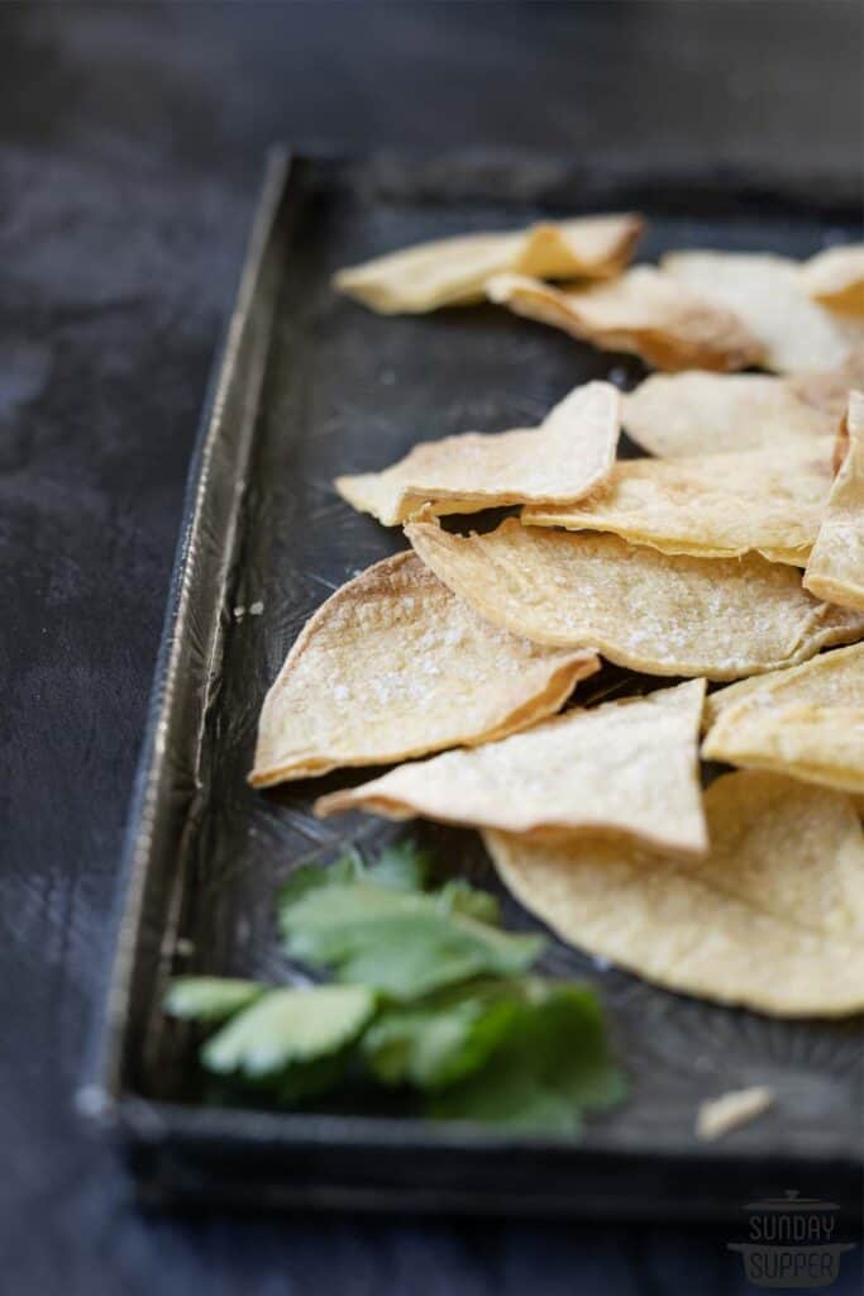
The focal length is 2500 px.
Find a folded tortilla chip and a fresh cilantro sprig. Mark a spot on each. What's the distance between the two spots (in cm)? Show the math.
Folded tortilla chip: pixel (563, 776), depth: about 42.9 cm
Fresh cilantro sprig: pixel (410, 1005), depth: about 40.5 cm
Difference in the image plane: about 4.4 cm
Depth difference = 42.9 - 40.5 = 2.4 cm
Distance = sqrt(difference in the image plane^2 + depth difference^2) = sqrt(4.4^2 + 2.4^2) = 5.0 cm
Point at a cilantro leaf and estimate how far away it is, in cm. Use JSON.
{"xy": [396, 938], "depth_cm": 41.0}
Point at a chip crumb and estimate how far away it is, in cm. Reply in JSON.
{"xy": [733, 1111], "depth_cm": 39.6}
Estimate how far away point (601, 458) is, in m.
0.499
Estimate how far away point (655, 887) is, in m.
0.421
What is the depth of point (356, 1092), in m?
0.401
